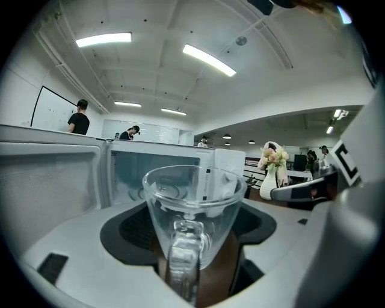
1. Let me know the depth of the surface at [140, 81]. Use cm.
~296.2 cm
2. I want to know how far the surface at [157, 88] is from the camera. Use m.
~3.545 m
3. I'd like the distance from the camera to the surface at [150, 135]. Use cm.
~485.4 cm
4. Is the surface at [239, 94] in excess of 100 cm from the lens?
yes
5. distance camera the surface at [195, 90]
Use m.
~3.655 m
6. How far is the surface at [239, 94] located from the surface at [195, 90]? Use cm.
~193.8 cm
